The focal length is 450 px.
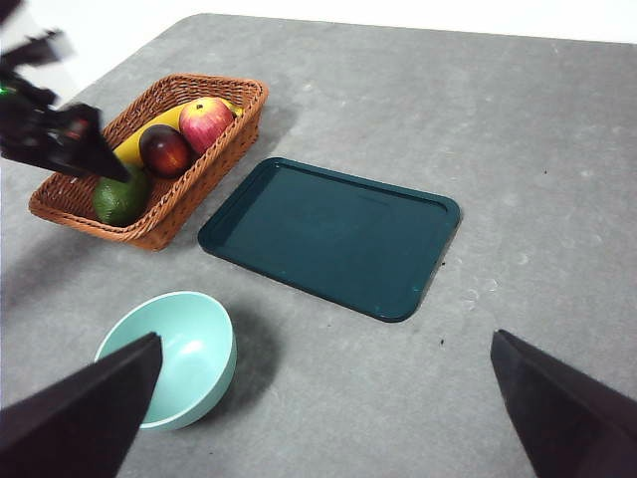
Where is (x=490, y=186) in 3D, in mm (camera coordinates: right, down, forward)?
(182, -56, 499)

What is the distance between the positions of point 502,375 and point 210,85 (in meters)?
0.633

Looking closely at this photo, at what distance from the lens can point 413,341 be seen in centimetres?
39.7

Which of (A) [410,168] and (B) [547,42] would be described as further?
(B) [547,42]

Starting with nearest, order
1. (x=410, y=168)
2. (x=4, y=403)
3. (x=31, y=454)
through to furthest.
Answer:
(x=31, y=454)
(x=4, y=403)
(x=410, y=168)

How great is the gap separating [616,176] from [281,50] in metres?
0.569

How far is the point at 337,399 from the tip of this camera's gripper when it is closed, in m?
0.274

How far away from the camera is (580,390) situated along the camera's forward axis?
0.287ft

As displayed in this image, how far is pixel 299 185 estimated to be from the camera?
1.815ft

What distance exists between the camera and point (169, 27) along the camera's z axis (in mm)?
955

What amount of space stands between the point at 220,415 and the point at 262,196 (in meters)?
0.263

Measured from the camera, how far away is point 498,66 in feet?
2.118

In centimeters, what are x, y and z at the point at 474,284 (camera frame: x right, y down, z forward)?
(13.9, 4.4, 42.3)

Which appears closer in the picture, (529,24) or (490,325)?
(490,325)

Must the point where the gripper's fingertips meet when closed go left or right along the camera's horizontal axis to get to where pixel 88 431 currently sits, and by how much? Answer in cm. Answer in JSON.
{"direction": "left", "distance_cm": 4.9}

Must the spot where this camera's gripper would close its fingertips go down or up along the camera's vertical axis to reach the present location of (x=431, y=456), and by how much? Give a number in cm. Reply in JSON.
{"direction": "down", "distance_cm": 13.4}

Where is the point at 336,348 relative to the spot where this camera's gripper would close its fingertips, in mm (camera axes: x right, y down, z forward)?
(8, 71, 283)

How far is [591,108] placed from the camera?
55.3cm

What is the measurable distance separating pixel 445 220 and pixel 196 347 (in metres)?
0.279

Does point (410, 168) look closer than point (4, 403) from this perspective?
No

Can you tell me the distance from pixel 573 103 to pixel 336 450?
0.499 metres

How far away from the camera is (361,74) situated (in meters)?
0.699

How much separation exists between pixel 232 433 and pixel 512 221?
33.5 cm

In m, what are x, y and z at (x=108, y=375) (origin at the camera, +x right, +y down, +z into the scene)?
(-0.047, 0.030, 0.097)

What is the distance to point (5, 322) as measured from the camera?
49.8 centimetres

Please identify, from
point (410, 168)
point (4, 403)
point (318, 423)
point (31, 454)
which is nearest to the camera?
point (31, 454)

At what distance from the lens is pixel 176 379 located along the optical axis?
411 mm
